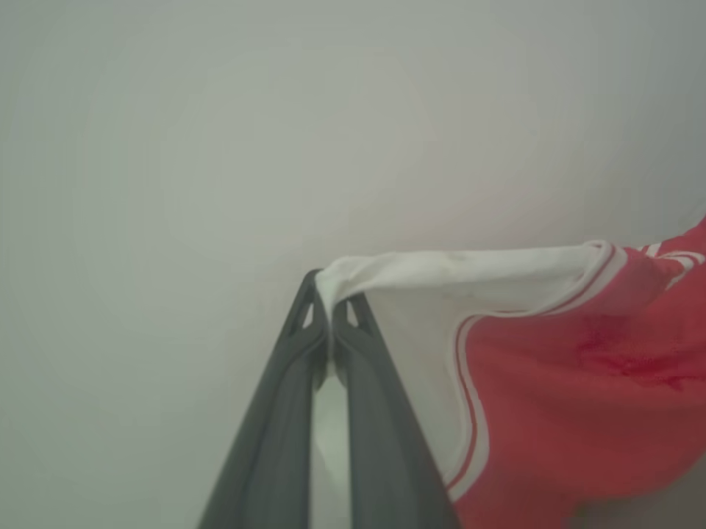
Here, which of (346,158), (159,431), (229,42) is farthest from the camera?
(159,431)

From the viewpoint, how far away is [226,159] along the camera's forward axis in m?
0.259

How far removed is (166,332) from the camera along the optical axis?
0.985 feet

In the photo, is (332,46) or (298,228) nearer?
(332,46)

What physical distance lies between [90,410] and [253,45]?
333 millimetres

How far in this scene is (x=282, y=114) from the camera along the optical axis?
0.840 ft

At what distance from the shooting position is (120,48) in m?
0.220

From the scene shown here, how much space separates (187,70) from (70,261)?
0.166m

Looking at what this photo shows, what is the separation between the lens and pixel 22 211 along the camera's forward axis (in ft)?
0.794

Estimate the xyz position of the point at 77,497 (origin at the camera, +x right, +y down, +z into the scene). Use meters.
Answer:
(-0.272, 0.231, 0.342)

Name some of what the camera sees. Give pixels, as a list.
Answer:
- garment (614,383)

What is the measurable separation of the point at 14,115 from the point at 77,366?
0.651 ft

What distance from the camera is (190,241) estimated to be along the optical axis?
0.275m

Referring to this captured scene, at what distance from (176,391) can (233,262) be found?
0.139m

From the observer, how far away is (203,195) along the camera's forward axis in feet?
0.868

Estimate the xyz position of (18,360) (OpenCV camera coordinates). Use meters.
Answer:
(-0.274, 0.079, 0.281)

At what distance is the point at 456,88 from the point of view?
28.3cm

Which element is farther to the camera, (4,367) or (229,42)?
(4,367)
